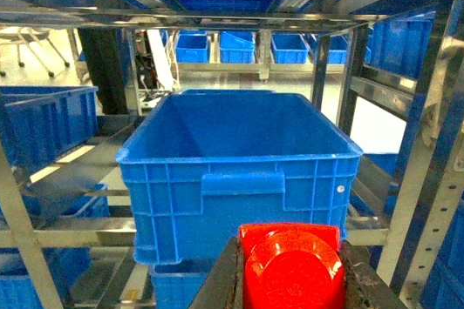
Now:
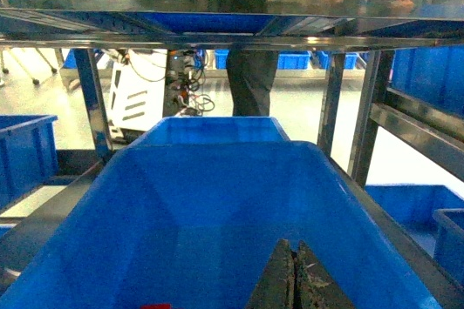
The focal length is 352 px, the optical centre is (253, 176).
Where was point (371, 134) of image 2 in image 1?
[351, 104]
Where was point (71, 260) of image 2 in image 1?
[150, 141]
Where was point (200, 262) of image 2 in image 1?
hidden
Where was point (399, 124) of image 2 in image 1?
[375, 92]
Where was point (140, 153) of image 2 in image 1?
[177, 98]
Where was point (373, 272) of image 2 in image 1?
[330, 148]
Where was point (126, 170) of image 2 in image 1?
[168, 108]
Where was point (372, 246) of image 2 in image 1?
[330, 133]
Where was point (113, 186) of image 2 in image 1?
[163, 114]
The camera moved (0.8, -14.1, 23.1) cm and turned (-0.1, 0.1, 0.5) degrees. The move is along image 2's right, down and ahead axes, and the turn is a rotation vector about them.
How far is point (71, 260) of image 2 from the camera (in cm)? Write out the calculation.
Same point in image 1: (150, 141)
Lens distortion: small
With the camera's turn undone = (150, 141) rotated by (0.1, -0.1, -0.5) degrees = (149, 141)
Parallax in y = 141 - 260 = -119 px
Pixels from centre = 141 - 176 = -35 px
Depth = (focal length * move down - pixels from centre * move ahead) / parallax = (352 * (-14.1) - (-35) * 23.1) / (-119) = (-4963.2 - (-808.5)) / (-119) = -4154.7 / (-119) = 34.9 cm
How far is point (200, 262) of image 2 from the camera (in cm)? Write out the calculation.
Same point in image 1: hidden, so can't triangulate
Depth ~ 56.8 cm
